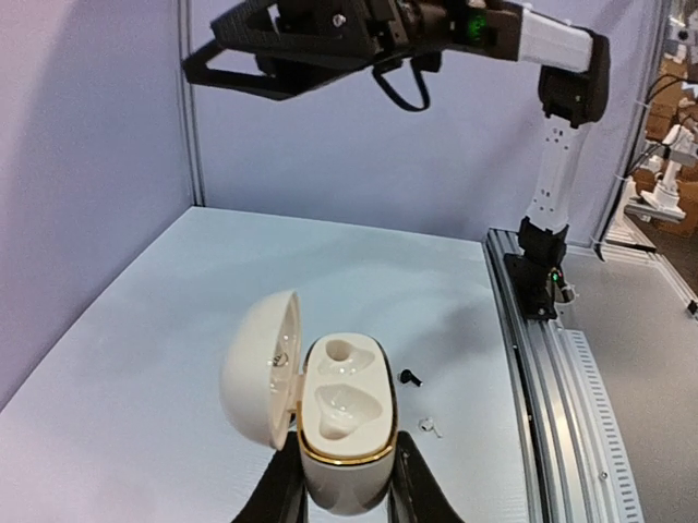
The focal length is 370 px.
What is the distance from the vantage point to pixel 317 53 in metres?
0.163

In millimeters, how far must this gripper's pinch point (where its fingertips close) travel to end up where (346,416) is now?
22

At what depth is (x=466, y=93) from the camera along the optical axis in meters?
0.686

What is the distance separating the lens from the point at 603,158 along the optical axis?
2.270 feet

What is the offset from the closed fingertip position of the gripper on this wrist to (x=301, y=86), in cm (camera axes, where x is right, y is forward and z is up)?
(-2.9, 13.3, 16.4)

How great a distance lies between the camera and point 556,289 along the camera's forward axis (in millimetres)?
661

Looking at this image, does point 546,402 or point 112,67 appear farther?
point 112,67

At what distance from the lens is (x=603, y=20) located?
533mm

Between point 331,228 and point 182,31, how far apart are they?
22.50 inches

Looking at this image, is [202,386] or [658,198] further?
[658,198]

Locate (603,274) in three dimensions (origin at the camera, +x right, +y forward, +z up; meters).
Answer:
(0.593, 0.716, -0.041)

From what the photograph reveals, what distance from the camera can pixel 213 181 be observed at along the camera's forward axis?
0.898 m

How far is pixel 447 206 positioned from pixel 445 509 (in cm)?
81.4

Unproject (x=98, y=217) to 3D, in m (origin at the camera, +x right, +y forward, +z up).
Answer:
(-0.443, 0.565, 0.069)

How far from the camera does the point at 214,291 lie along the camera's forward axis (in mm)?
611

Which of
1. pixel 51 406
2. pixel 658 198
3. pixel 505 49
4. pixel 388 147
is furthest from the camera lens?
pixel 658 198

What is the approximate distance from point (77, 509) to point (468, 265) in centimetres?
75.0

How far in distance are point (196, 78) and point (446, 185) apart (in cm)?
69.1

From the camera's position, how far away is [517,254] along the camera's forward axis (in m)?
0.749

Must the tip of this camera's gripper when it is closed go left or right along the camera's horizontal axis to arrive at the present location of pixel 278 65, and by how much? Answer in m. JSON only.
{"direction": "left", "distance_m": 0.044}

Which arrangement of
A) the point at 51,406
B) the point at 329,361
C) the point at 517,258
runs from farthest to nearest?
1. the point at 517,258
2. the point at 51,406
3. the point at 329,361

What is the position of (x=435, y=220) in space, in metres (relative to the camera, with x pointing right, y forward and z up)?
(0.210, 0.852, 0.083)

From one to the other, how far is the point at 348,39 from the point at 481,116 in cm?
63.6

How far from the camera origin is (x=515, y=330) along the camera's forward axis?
22.25 inches

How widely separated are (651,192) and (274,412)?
1.612 m

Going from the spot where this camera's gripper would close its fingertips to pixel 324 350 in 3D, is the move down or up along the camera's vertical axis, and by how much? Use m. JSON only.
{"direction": "up", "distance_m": 0.028}

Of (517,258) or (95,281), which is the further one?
(517,258)
